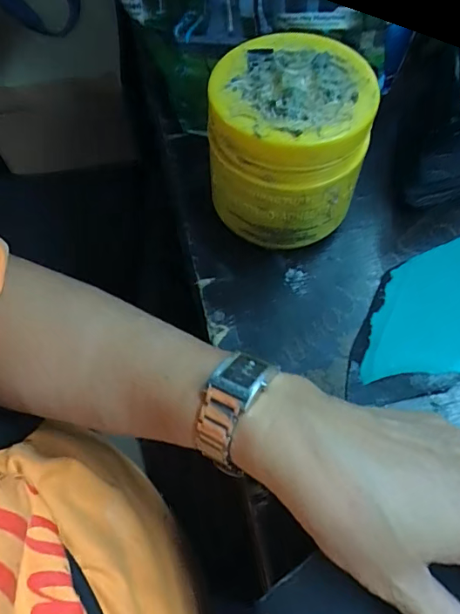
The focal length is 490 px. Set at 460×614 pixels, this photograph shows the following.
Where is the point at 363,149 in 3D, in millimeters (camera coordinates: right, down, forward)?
(73, -86, 268)

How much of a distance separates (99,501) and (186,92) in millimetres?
280

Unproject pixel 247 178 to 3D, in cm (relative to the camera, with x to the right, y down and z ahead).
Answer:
(1.0, -7.1, 27.1)

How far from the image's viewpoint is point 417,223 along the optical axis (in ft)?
1.102

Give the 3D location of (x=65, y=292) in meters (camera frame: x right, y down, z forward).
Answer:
(-0.089, -0.008, 0.265)

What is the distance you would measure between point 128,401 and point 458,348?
0.640 feet

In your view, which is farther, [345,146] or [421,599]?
[345,146]

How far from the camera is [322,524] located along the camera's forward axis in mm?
192

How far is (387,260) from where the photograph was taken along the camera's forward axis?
32.2 cm

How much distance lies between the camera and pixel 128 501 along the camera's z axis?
298 millimetres

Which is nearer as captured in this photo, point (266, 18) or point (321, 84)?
point (321, 84)

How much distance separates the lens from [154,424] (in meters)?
0.234

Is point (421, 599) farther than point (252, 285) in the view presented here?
No

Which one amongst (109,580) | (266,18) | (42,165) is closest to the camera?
(109,580)

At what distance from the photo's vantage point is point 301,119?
246 millimetres

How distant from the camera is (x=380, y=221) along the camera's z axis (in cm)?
33.9

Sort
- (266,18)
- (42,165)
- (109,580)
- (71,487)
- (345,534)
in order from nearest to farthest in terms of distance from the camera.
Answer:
(345,534)
(109,580)
(71,487)
(266,18)
(42,165)

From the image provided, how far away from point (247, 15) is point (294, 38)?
0.050m

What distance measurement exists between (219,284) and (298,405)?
137 mm

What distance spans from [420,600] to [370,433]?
0.215ft

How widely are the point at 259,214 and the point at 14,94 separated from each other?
0.451m

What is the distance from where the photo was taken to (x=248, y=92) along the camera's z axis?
0.253 metres

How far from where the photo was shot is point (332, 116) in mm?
248
